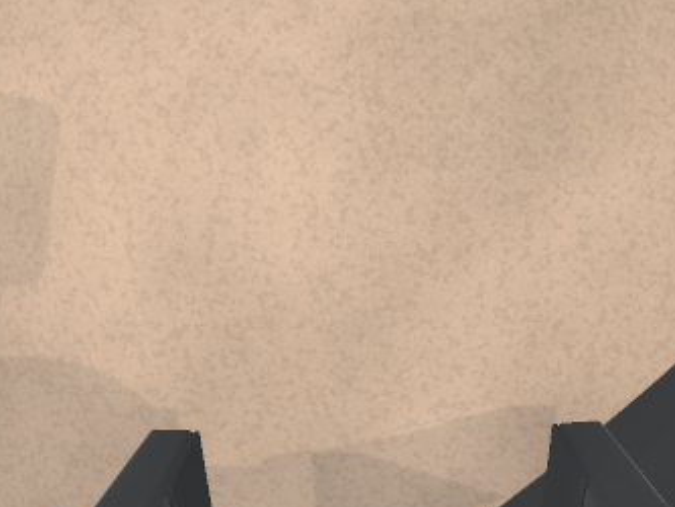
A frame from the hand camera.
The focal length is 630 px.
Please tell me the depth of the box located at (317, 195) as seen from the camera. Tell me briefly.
It's about 11.4 cm away.

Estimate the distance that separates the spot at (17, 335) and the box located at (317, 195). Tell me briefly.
Somewhere around 7.4 cm.

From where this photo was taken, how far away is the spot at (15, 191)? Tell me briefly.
Roughly 11.9 cm from the viewpoint.

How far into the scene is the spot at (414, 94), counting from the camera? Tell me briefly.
10.9 cm.

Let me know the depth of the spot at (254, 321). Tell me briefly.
It's roughly 12.1 cm from the lens.

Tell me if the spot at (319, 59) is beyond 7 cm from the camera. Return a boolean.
true

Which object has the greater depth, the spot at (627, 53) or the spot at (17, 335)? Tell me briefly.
That would be the spot at (17, 335).

